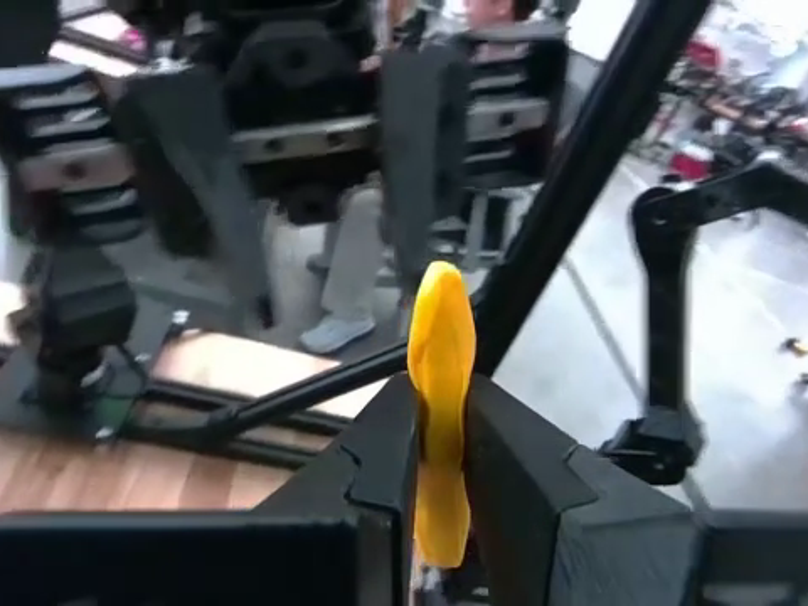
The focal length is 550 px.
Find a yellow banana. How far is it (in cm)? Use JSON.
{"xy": [441, 404], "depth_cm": 9.9}
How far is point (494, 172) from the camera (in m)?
0.193
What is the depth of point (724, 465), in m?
2.425
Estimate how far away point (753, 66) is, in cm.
451.5
